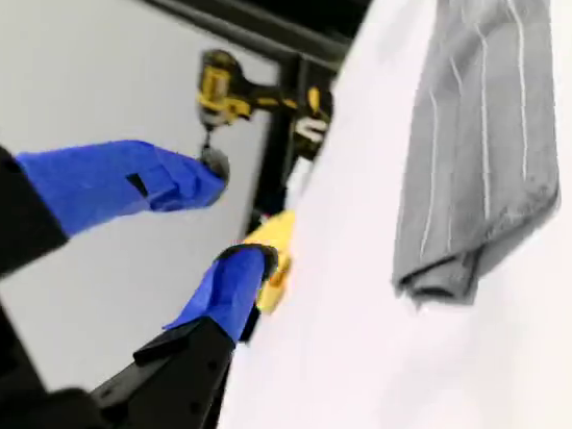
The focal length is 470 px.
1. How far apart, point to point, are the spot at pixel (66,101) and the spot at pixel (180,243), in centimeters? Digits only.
20.9
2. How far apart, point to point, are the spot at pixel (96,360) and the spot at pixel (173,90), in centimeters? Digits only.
33.3
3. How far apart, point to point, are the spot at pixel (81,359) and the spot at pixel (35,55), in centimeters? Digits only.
34.3
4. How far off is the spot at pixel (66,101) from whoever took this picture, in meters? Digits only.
0.549
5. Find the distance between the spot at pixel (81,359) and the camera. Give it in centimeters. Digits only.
53.1
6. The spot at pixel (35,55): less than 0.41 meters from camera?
no
